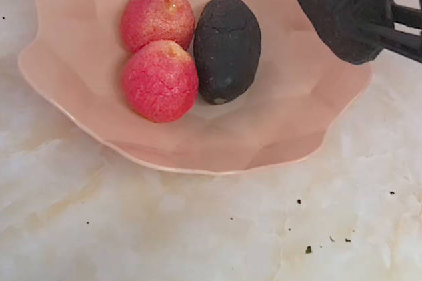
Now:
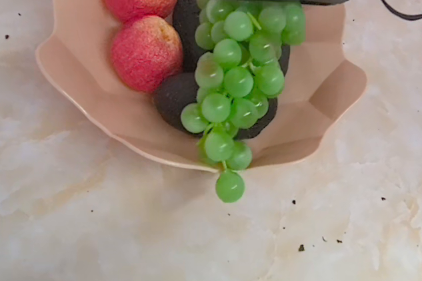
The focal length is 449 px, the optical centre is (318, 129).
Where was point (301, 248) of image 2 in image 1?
[308, 249]
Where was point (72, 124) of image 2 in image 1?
[63, 131]
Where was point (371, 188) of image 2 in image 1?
[379, 183]
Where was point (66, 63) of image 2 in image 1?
[51, 69]
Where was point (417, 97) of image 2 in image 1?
out of view
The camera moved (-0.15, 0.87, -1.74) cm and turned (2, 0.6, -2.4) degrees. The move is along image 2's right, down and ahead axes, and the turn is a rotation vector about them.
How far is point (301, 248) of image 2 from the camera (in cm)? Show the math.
In image 1: (308, 249)
Lens distortion: small, but non-square pixels can throw off triangulation
Depth ≈ 34.8 cm
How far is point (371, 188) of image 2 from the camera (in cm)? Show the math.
In image 1: (379, 183)
Lens distortion: small
With the camera's turn undone = (379, 183) rotated by (-2, -0.6, 2.4) degrees = (372, 201)
Disparity in y = 201 - 188 = 13 px
Pixels from centre = 201 - 129 = 72 px
Depth = (focal length × move down - pixels from centre × move ahead) / disparity = (449 × 0.87 - 72 × (-1.74)) / 13 = (390.63 - (-125.28)) / 13 = 515.91 / 13 = 39.7 cm
